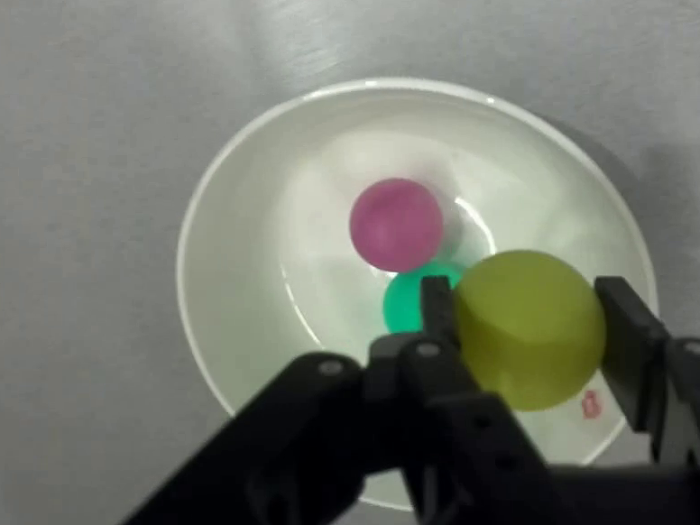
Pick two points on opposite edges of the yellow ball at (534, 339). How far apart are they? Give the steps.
Actual size ≈ 4.1 cm
Edges: (515, 251), (549, 408)
Size in the image = √((549 − 515)² + (408 − 251)²) = 161 px
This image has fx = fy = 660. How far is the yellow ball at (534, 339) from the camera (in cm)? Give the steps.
Distance from the camera = focal length × actual size ÷ size in the image = 660 × 4.1 ÷ 161 = 16.8 cm
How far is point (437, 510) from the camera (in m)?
0.10
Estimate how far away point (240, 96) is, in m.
0.31
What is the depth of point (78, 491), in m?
0.43
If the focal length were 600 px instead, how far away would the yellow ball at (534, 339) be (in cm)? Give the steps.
Distance from the camera = focal length × actual size ÷ size in the image = 600 × 4.1 ÷ 161 = 15.3 cm
